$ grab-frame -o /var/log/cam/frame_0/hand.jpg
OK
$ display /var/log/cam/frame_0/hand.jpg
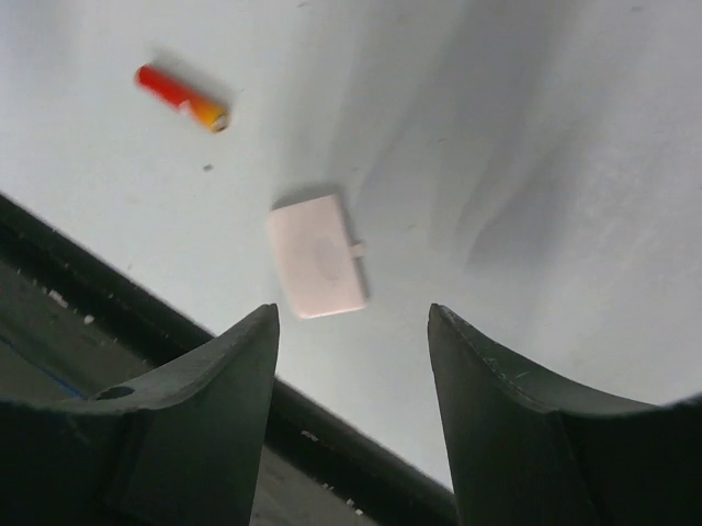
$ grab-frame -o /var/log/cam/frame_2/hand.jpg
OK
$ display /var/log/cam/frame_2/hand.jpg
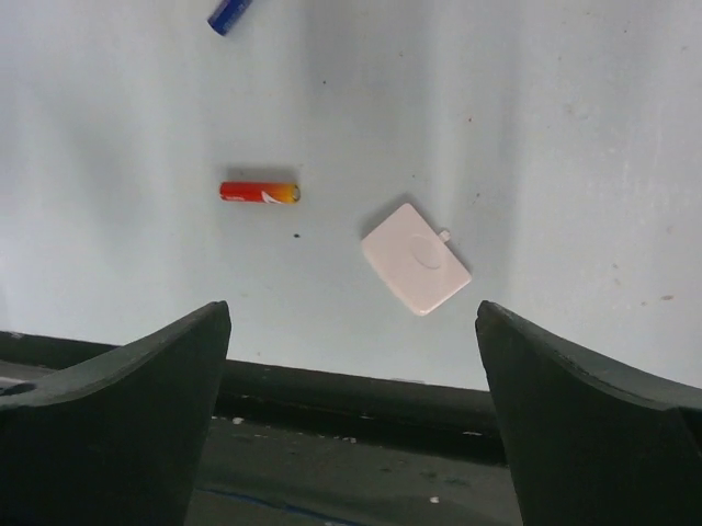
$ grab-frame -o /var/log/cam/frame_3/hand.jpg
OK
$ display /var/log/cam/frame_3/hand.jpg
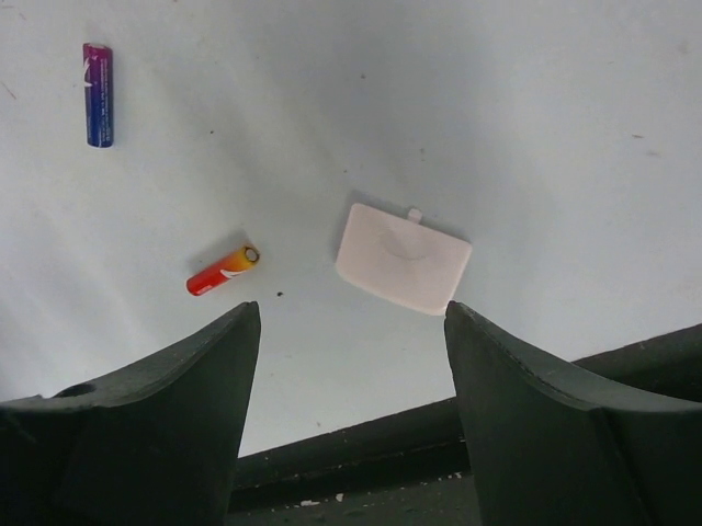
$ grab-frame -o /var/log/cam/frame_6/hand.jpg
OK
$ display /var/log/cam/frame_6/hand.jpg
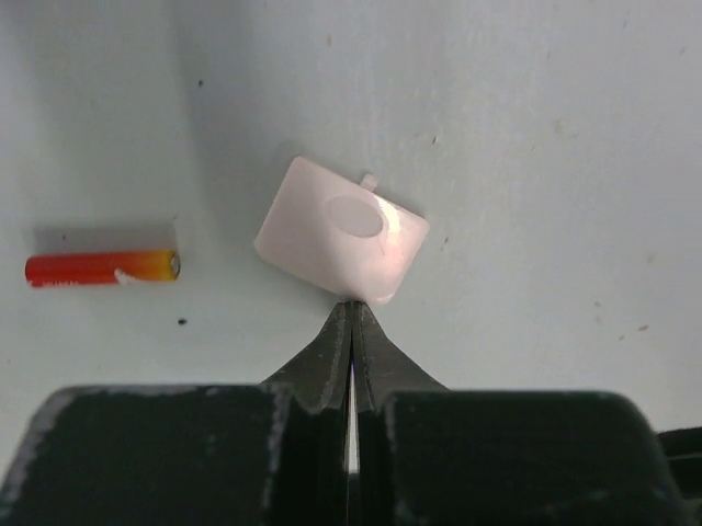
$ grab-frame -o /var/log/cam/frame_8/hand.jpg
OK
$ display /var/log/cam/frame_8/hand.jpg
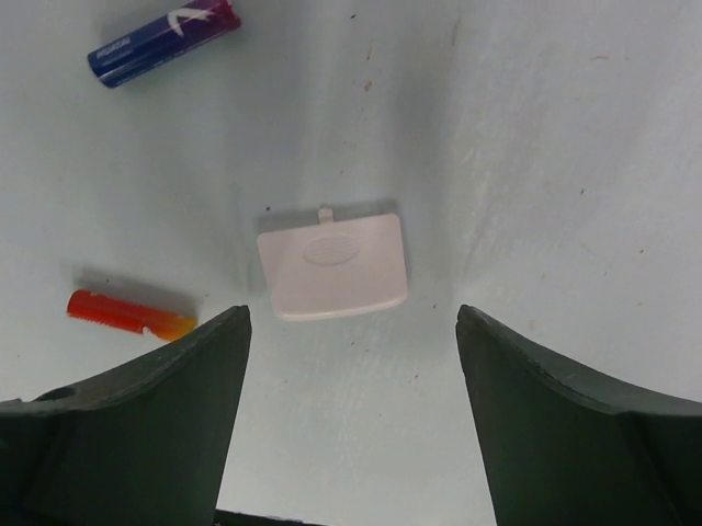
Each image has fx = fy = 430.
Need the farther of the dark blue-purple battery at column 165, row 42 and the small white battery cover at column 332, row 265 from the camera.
small white battery cover

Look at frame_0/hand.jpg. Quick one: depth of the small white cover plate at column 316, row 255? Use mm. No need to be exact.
182

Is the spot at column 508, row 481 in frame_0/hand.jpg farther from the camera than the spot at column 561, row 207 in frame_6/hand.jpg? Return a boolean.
False

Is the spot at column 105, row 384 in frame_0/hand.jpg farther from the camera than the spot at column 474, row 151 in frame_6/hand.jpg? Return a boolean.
True

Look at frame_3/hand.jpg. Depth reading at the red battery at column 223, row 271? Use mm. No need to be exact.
198

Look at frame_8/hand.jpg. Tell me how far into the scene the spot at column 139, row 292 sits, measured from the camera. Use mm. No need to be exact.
156

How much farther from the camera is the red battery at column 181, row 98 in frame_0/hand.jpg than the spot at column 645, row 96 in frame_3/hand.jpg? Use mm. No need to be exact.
49

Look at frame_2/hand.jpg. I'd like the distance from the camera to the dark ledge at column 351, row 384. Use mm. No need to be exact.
263

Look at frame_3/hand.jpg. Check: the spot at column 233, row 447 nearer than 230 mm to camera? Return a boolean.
True

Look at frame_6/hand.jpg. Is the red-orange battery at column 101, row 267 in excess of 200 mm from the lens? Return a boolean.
False

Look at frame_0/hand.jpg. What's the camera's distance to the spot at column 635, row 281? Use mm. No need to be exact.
140

